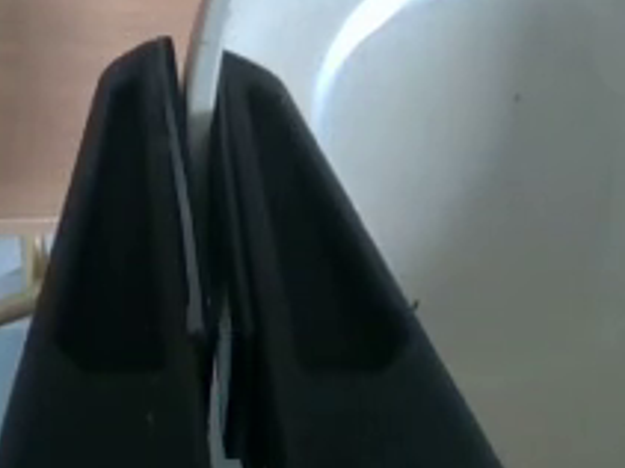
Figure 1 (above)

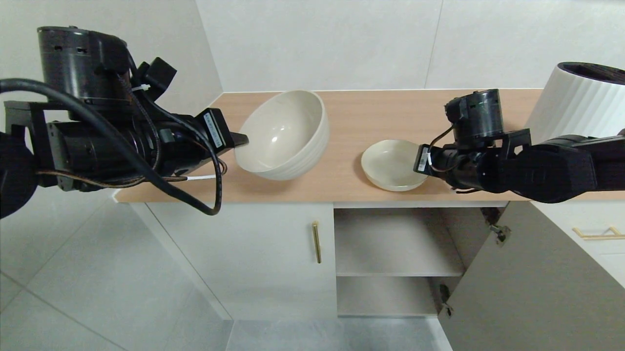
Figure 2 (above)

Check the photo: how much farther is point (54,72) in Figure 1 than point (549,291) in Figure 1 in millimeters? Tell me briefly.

About 57 mm.

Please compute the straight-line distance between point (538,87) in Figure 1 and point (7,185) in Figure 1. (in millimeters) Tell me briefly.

Roughly 114 mm in a straight line.

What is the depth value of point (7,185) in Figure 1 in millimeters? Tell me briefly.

Estimated at 209 mm.

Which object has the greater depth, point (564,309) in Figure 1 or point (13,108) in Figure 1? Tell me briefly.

Point (13,108) in Figure 1 is farther.

